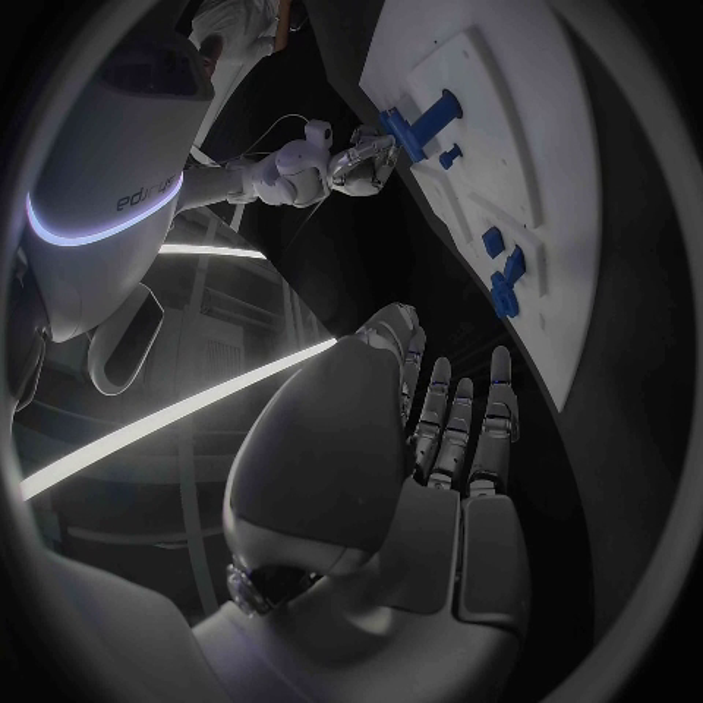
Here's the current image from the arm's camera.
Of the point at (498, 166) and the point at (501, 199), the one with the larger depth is the point at (501, 199).
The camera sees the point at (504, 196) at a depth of 11 cm.
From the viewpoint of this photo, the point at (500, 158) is 8 cm away.
